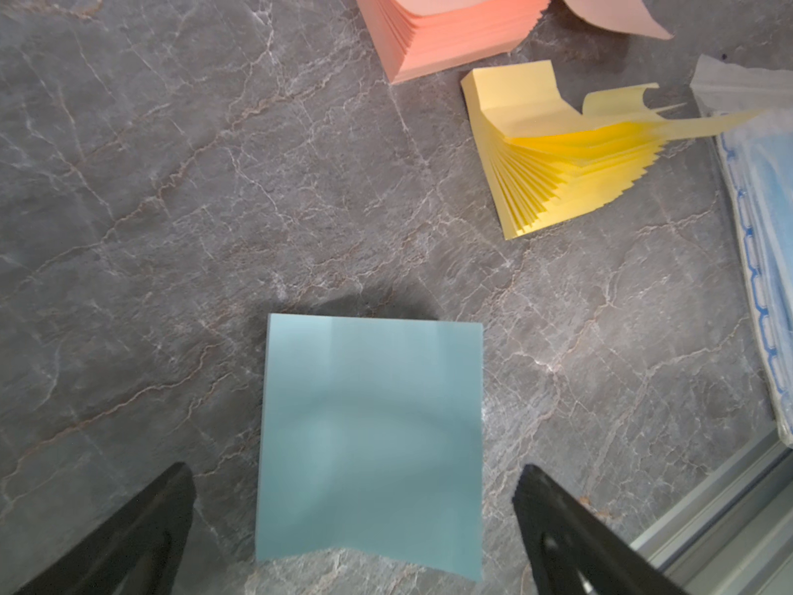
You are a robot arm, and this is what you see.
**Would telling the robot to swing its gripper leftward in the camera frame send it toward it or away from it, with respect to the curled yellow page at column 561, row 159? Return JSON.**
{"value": "away from it"}

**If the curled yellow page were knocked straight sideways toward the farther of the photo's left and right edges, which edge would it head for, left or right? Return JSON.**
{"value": "left"}

